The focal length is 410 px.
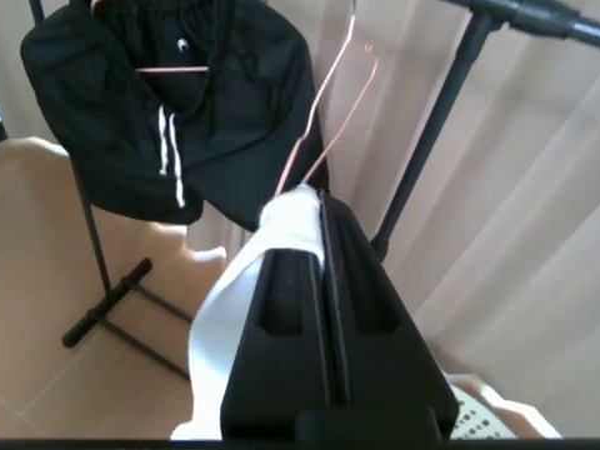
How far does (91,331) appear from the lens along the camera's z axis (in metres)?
1.301

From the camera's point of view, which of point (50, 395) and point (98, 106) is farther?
point (50, 395)

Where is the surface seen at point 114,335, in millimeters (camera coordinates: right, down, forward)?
(-608, 364, 1307)

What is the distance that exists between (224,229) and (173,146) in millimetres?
817

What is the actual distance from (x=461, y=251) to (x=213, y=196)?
643mm

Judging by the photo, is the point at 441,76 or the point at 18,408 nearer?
the point at 441,76

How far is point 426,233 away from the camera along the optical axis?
1.108 metres

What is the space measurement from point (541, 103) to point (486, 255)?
1.309ft

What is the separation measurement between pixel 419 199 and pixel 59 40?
32.80 inches

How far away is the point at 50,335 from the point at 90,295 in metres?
0.177

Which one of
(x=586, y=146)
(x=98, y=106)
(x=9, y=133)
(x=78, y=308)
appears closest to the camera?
(x=98, y=106)

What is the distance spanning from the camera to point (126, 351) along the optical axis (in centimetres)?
128.0

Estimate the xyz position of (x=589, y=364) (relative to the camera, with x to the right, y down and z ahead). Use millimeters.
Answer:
(749, 361, 1076)

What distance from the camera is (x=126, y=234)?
1.591 m

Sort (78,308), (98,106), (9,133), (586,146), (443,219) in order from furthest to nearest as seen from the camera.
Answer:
(9,133) → (78,308) → (443,219) → (586,146) → (98,106)

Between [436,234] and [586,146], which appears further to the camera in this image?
[436,234]

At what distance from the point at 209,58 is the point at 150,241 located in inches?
43.59

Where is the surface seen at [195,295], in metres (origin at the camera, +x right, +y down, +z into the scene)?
(-0.375, 0.256, 1.454)

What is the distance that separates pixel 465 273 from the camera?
1.090 m

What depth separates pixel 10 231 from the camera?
4.943ft

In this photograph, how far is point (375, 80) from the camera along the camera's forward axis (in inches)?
36.59

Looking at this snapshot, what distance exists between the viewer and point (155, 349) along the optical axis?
129.7 centimetres

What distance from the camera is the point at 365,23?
84.9 centimetres
